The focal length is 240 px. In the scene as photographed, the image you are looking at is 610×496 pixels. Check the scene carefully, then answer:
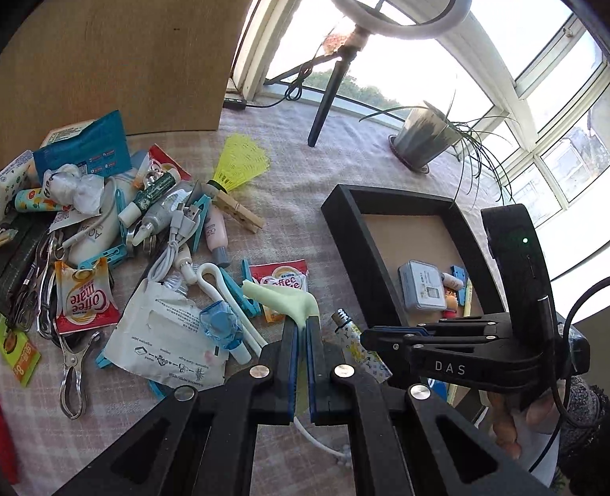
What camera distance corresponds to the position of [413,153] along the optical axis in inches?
19.13

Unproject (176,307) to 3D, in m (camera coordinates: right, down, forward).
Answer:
(-0.101, 0.046, 0.169)

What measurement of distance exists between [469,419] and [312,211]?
1.149 ft

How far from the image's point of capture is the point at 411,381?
20.0 centimetres

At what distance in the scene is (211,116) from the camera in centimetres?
29.3

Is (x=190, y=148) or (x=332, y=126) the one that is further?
(x=332, y=126)

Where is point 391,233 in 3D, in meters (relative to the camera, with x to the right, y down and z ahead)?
(0.131, -0.022, 0.354)

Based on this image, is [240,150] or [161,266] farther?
[240,150]

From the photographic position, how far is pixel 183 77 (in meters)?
0.226

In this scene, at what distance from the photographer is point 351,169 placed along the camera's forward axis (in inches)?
15.67

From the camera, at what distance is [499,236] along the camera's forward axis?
107 mm

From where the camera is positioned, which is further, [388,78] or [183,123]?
[388,78]

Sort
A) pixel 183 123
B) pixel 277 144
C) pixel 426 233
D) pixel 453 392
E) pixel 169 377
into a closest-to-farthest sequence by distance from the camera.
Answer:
pixel 169 377, pixel 453 392, pixel 183 123, pixel 277 144, pixel 426 233

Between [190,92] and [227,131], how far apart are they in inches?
3.43

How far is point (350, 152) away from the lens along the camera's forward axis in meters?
0.426

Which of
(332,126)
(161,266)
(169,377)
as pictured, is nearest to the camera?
(169,377)

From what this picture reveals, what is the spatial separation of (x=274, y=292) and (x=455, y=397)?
0.332m

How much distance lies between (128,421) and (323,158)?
422 millimetres

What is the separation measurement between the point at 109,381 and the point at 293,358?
0.174 meters

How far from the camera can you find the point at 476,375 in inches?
3.51

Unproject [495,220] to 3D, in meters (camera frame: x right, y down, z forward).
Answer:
(0.110, -0.017, 0.108)

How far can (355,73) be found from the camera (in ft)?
1.492

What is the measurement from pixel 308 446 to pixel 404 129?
0.597m
